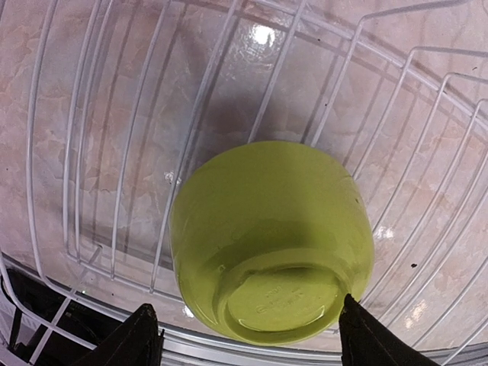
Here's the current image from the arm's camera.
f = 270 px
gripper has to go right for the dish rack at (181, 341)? Nope
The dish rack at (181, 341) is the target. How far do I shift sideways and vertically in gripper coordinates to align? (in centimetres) left: 6.3, down: 15.3
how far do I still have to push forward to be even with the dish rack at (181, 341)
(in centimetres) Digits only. 7.6
